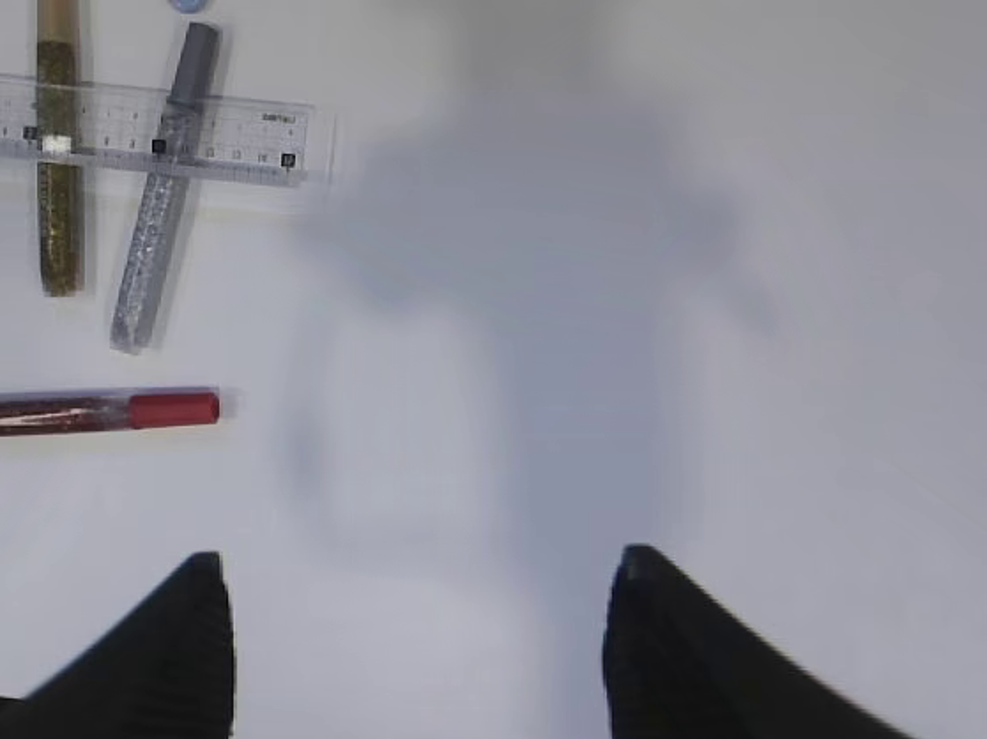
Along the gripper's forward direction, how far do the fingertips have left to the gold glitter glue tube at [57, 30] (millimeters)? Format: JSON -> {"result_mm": 273}
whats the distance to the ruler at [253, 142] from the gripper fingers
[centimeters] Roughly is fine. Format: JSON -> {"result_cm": 26}
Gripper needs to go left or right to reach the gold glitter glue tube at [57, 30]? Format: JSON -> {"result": "left"}
